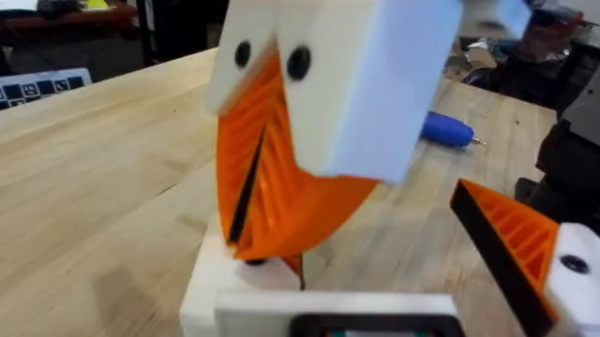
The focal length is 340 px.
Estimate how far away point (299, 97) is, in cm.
11.1
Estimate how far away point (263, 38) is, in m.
0.13
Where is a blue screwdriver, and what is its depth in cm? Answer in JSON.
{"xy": [446, 131], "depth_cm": 56.7}
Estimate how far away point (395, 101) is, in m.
0.10
